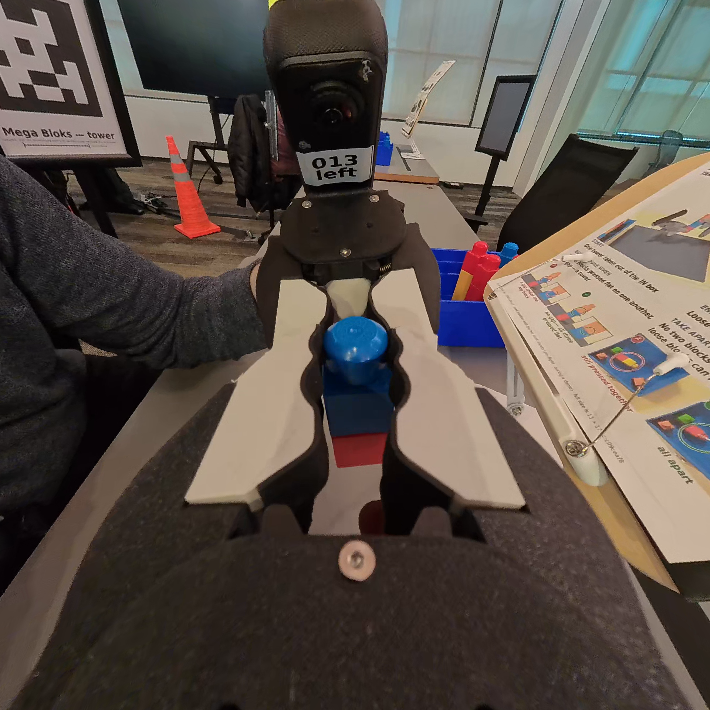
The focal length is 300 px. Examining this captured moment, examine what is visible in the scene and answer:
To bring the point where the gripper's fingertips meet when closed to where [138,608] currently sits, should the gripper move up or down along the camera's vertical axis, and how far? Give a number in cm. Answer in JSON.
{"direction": "down", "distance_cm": 4.8}

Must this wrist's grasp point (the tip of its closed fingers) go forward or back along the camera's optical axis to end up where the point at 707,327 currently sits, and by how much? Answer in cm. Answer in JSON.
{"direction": "forward", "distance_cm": 5.4}

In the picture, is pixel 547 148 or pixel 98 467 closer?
pixel 98 467

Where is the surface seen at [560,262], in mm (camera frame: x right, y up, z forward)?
(220, 99, 320)

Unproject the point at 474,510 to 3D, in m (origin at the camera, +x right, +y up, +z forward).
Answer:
(0.025, -0.032, 0.061)

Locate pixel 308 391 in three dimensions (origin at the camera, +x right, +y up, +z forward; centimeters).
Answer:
(-1.4, -1.1, 9.3)

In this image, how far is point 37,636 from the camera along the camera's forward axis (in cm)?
23.3

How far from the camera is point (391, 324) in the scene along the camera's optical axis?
0.15 metres

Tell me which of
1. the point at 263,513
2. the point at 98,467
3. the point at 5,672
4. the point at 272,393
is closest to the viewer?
the point at 263,513

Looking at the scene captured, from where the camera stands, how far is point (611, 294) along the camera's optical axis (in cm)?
25.6

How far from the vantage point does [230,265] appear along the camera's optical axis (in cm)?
227.3

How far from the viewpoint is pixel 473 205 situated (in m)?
3.98

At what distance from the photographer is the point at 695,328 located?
0.20m

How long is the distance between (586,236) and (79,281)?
524mm

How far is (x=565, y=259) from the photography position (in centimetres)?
29.8

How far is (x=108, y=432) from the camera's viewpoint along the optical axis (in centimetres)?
39.0

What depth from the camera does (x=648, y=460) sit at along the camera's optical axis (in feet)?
0.56

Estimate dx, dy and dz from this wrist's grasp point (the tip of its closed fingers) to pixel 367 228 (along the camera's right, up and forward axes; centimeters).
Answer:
(0.6, 6.2, 2.7)

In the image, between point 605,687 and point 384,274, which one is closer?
point 605,687

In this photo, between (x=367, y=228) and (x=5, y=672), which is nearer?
(x=367, y=228)

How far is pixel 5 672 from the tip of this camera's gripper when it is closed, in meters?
0.36

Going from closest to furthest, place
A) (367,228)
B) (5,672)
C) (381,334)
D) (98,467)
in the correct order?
(381,334) < (367,228) < (5,672) < (98,467)

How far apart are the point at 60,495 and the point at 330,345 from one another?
40.3 centimetres

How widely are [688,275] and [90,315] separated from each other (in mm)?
540

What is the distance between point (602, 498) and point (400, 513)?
0.537 feet

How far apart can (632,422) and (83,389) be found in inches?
23.03

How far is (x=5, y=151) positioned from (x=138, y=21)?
368.1 centimetres
